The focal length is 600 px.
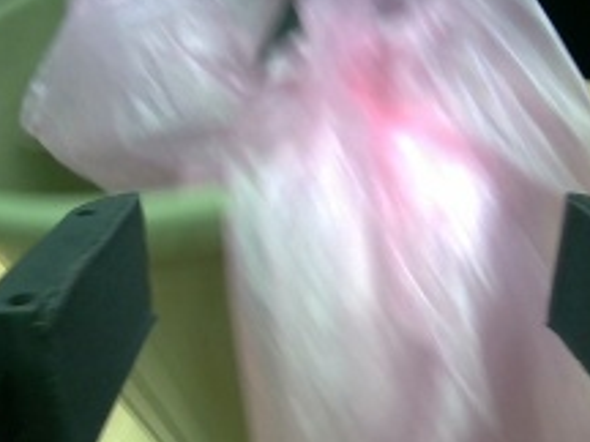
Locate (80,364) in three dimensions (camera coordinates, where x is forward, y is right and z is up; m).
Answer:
(0.076, -0.027, -0.018)

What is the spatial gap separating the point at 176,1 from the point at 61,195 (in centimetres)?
12.1

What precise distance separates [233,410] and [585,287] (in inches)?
5.82

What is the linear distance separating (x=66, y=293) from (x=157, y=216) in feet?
0.19

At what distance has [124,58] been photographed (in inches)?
7.44

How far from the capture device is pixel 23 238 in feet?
0.45

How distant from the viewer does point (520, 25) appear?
116 millimetres

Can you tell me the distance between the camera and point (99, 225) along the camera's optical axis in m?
0.09

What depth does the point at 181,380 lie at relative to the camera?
19.7 cm

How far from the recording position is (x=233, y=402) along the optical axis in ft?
0.67

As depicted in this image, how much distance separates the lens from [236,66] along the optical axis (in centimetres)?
18.4

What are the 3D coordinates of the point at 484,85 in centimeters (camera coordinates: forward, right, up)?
(10.6, 3.4, 2.4)

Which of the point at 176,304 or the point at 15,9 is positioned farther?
the point at 15,9

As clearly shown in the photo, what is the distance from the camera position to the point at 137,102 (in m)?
0.19

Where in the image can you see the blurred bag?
(408,208)

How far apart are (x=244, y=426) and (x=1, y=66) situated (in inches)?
7.01
